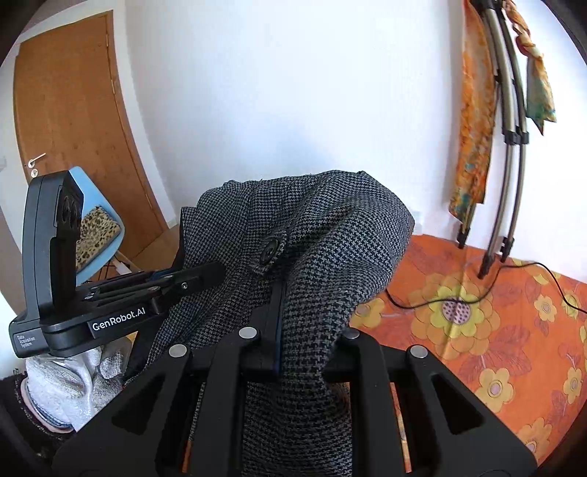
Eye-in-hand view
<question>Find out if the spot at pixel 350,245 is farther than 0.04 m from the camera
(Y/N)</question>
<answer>Y</answer>
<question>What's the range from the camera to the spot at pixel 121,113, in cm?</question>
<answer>About 103.6 cm</answer>
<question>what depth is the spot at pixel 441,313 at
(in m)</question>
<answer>About 0.270 m</answer>
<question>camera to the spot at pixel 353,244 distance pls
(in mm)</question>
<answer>About 101 mm</answer>
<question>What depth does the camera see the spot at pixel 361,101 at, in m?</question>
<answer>About 0.368 m</answer>
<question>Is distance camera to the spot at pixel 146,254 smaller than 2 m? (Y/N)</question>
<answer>Y</answer>
